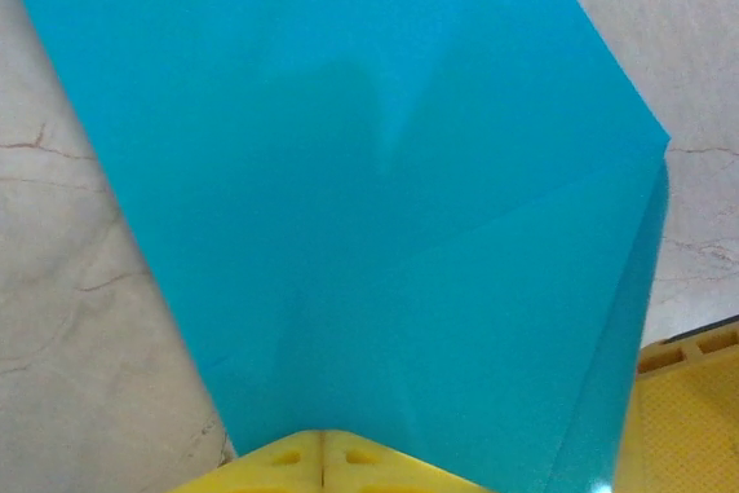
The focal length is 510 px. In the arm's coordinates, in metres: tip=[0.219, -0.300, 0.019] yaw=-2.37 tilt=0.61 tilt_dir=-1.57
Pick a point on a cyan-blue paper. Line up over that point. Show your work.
Cyan-blue paper: at (384, 166)
Where the gripper would land: (319, 457)
Gap right in the image ≈ 0.013 m
Gap up in the image ≈ 0.054 m
Image right, in the arm's axes = (cos(yaw), sin(yaw)) = (cos(-2.37), sin(-2.37)) = (-0.717, -0.697)
Image up, in the arm's axes = (-sin(yaw), cos(yaw)) = (0.697, -0.717)
Move = gap right * image right + gap up * image up = 0.013 * (-0.717, -0.697) + 0.054 * (0.697, -0.717) = (0.028, -0.048) m
New position = tip + move = (0.219, -0.300) + (0.028, -0.048) = (0.247, -0.348) m
Length of the move = sqrt(0.028^2 + (-0.048)^2) = 0.056 m
Lined up before the move (within 0.02 m)? 0.056 >= 0.02, so no
